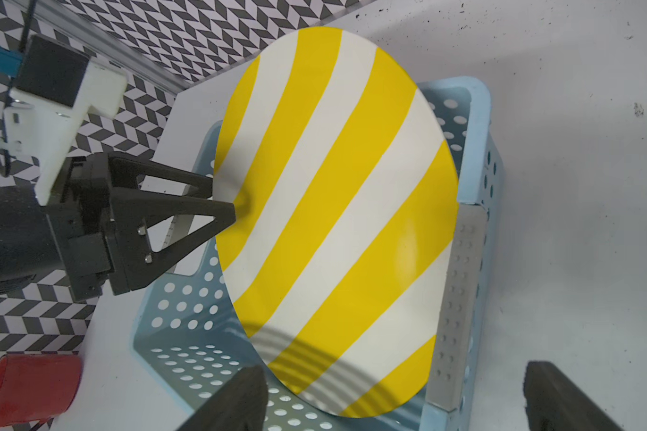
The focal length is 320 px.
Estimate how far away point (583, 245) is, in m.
0.188
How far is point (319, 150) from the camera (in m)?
0.209
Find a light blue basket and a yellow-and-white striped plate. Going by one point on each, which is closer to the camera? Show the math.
Light blue basket: at (193, 347), depth ≈ 29.5 cm
Yellow-and-white striped plate: at (334, 170), depth ≈ 20.4 cm
Compare the depths: 20.4 < 29.5
Closer to the camera: yellow-and-white striped plate
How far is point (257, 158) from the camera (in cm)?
24.4
